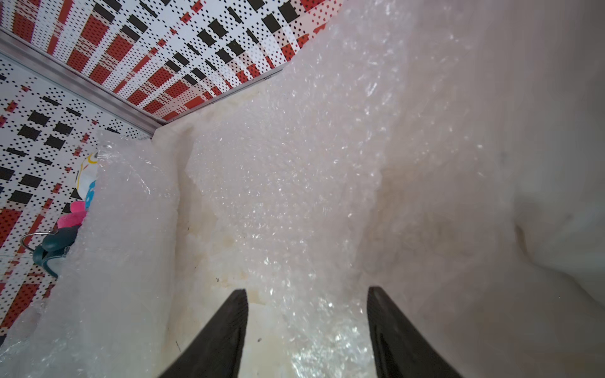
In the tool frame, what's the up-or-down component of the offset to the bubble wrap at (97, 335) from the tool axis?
down by 100 millimeters
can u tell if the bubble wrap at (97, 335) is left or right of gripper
left
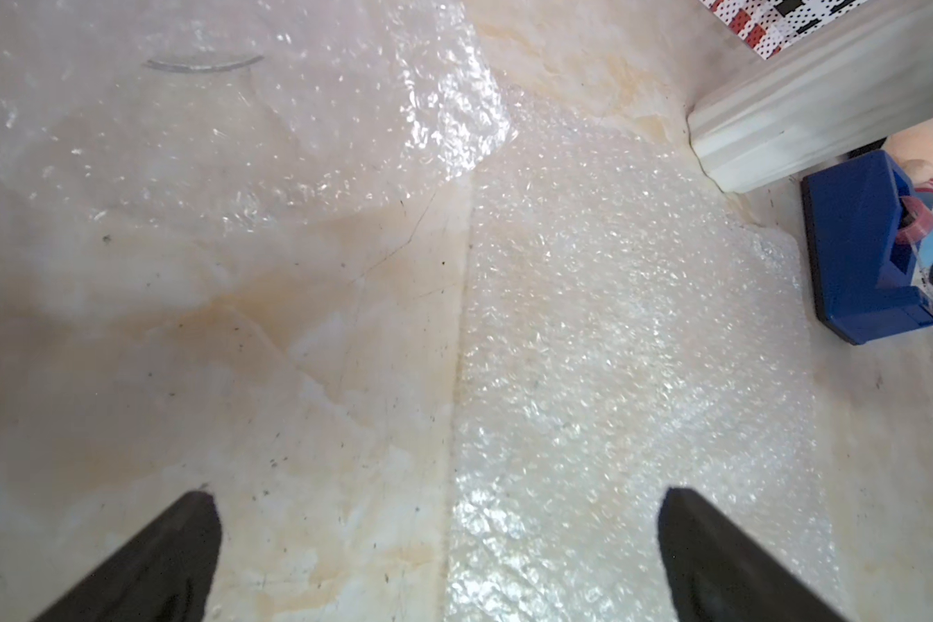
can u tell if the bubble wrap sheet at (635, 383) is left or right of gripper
right
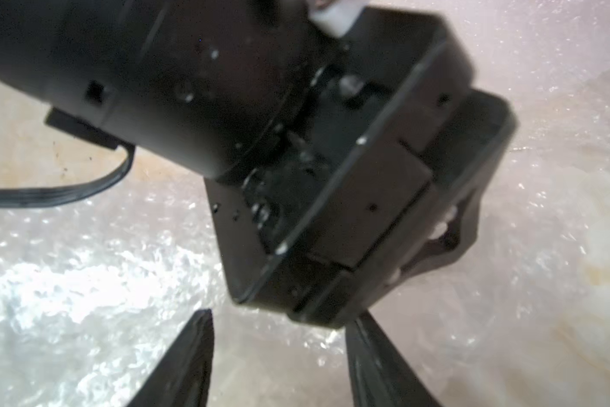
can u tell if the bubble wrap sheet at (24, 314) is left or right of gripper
left
